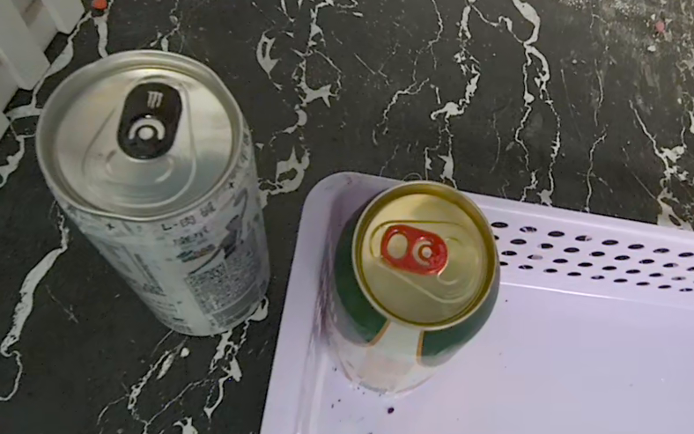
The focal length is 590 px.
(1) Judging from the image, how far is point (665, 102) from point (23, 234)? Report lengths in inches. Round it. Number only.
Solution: 16
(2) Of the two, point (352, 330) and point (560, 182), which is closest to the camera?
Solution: point (352, 330)
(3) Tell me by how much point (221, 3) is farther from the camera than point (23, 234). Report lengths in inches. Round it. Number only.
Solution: 2
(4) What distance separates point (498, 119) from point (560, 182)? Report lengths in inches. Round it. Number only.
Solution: 2
